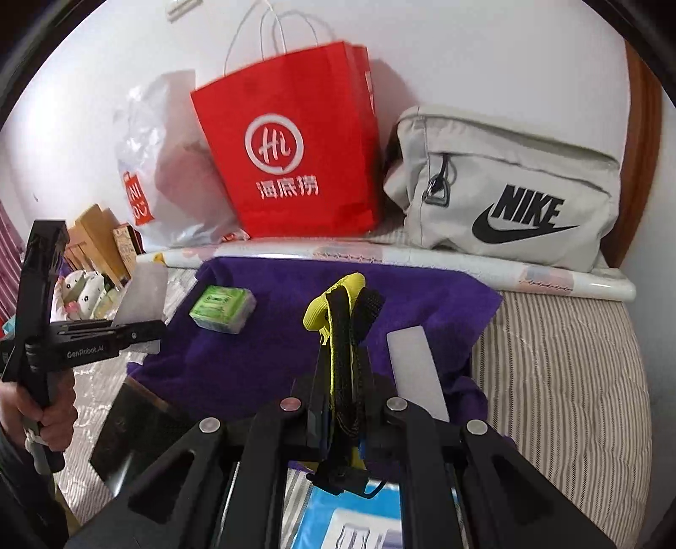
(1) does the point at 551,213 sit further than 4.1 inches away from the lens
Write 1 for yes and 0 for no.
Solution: 1
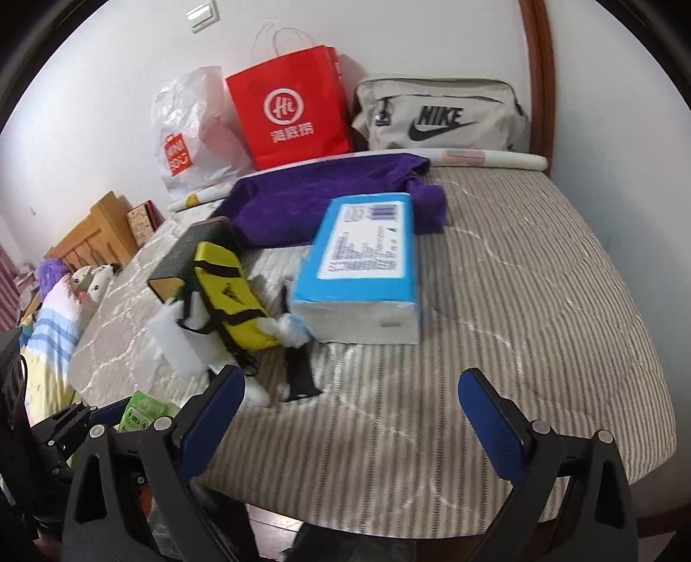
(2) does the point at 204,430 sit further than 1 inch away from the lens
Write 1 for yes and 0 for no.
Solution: 1
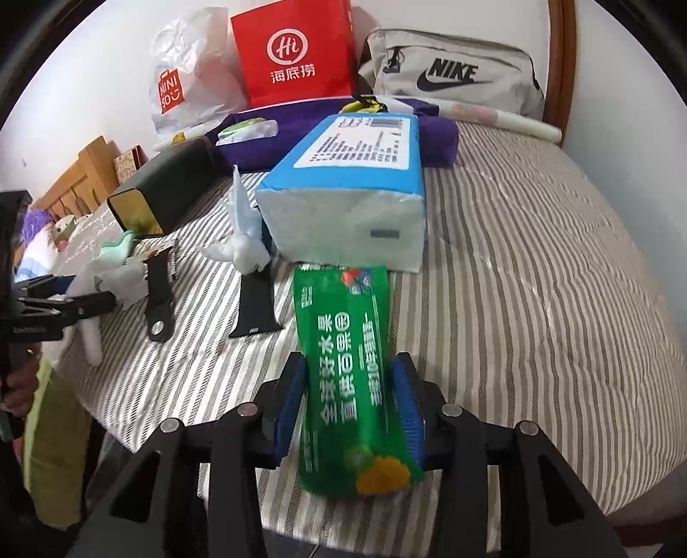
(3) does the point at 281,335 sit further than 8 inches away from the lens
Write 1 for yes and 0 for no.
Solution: 0
